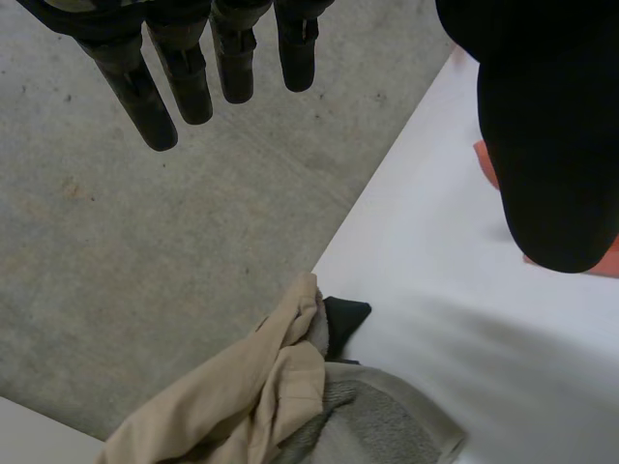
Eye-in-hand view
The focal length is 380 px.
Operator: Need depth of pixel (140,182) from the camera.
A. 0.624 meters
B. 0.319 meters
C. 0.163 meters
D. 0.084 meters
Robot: A.
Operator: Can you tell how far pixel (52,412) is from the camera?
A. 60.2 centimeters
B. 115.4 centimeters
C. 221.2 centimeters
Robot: A.
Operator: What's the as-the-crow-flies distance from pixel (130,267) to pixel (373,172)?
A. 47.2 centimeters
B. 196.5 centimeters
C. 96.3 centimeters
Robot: A.
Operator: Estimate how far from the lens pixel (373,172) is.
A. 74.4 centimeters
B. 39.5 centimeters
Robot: A.
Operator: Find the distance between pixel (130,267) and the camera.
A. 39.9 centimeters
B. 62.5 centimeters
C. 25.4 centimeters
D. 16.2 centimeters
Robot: B.
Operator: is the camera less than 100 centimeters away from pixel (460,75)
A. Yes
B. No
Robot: A.
